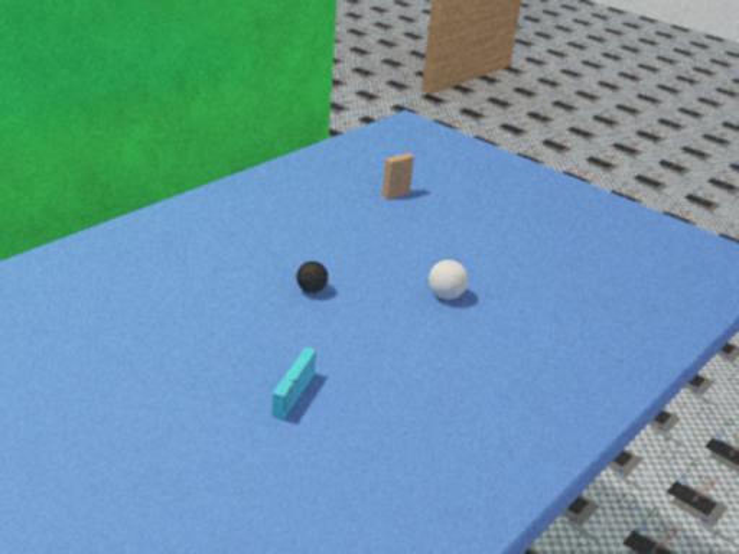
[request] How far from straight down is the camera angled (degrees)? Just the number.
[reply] 58
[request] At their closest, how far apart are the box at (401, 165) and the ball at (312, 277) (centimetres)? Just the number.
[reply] 20.9
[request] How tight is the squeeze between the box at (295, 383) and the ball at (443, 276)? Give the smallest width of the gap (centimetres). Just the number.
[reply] 17.1
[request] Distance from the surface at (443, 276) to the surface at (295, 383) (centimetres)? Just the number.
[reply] 21.8
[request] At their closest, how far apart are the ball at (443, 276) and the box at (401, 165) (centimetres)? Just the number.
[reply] 19.2
